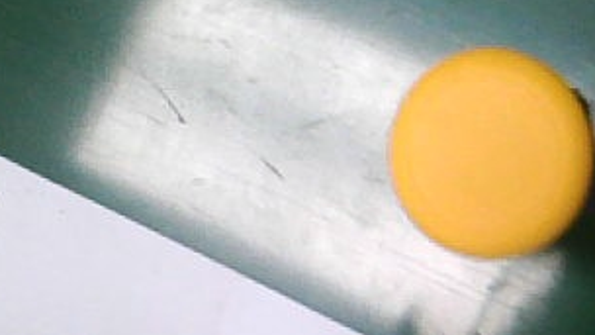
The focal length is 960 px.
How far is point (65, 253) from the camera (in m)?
0.350
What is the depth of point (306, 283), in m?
0.256
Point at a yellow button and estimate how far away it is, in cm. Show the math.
Location: (494, 147)
Endpoints: (492, 47), (492, 255)
Apparent size = 255 - 47 = 208 px
Physical size ≈ 3.2 cm
Depth = focal length · physical size / apparent size = 960 · 3.2 / 208 = 14.8 cm
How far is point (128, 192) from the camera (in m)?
0.267
